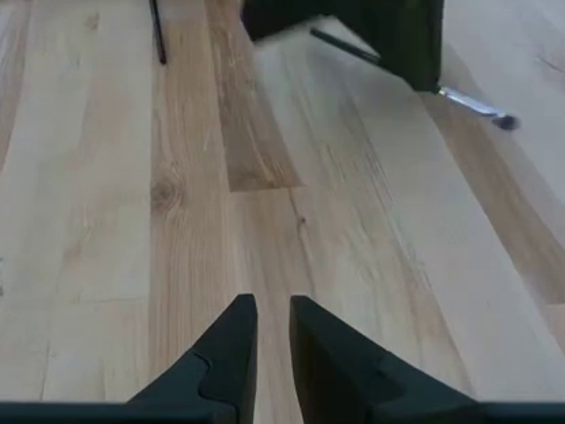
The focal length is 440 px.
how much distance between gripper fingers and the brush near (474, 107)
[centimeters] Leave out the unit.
24.5
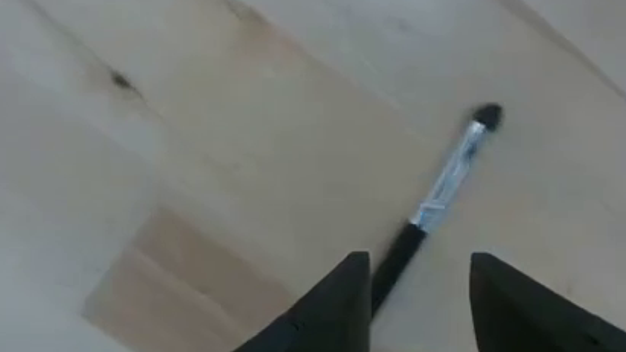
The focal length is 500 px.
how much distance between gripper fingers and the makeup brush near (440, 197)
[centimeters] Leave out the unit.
2.5
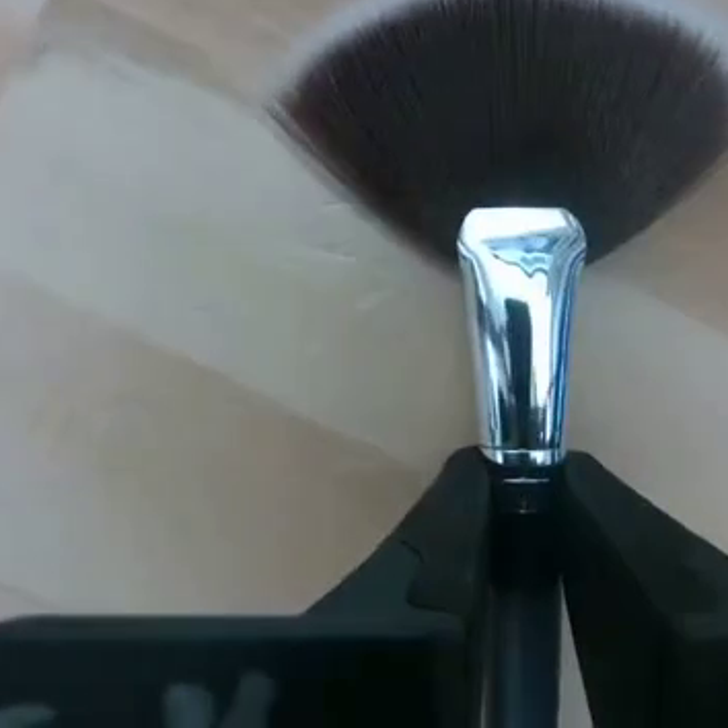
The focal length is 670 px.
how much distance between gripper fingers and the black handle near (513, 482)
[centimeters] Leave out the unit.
1.8
